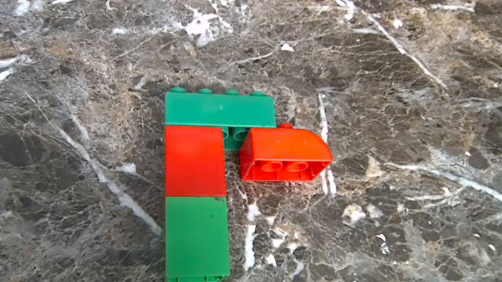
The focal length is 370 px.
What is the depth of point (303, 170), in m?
0.235
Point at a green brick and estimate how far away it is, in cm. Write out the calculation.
Position in the image: (197, 217)
Opposite edges: (166, 240), (228, 240)
Span in the image = 228 - 166 = 62 px
True span ~ 3.1 cm
Distance from the camera = focal length * true span / span in the image = 370 * 3.1 / 62 = 18.5 cm
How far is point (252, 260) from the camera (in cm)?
22.1
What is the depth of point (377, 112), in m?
0.270
